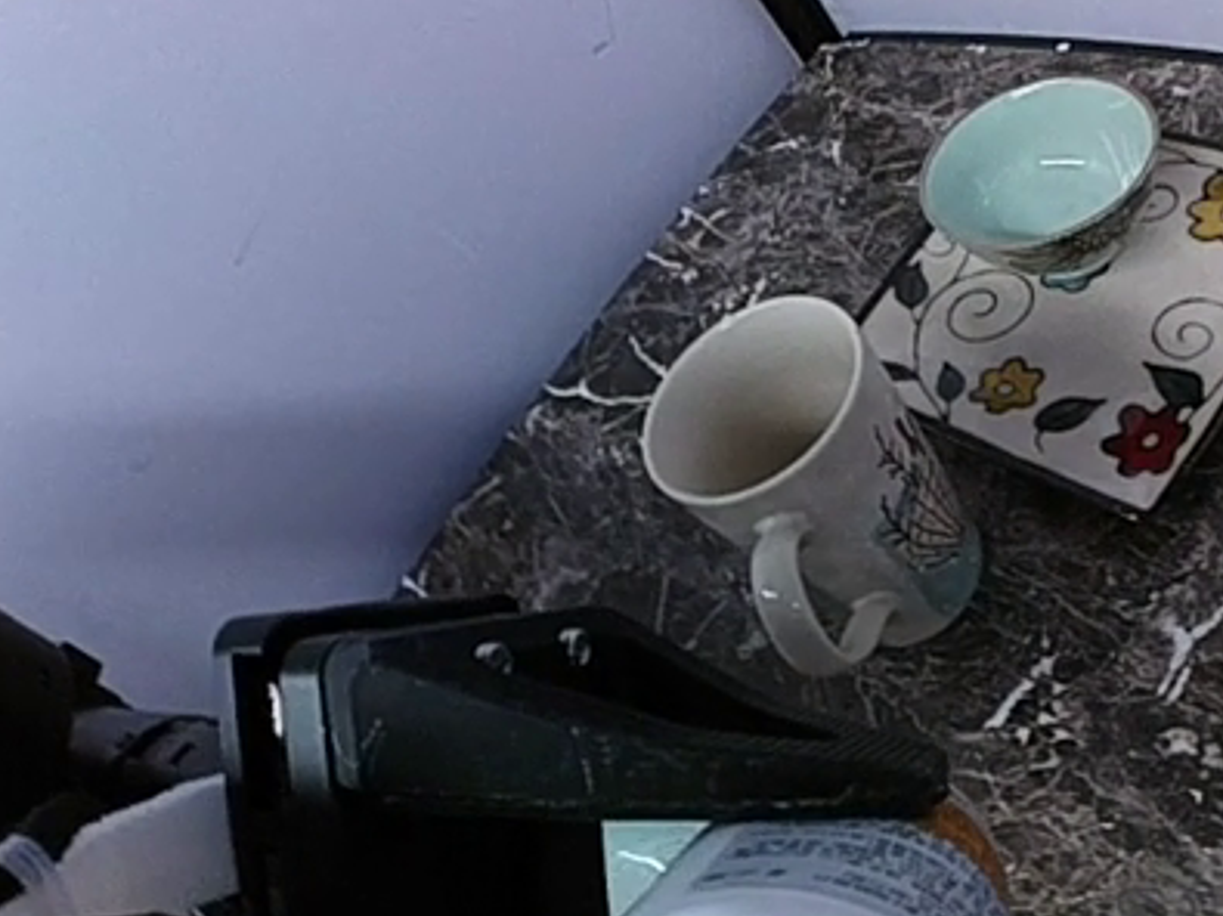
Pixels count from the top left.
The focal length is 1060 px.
**Swinging the camera left or right would put the white mug farther from the centre of view. Which is it? Return JSON.**
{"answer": "left"}

**Is the left half of the image free of the white mug? Return JSON.**
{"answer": "yes"}

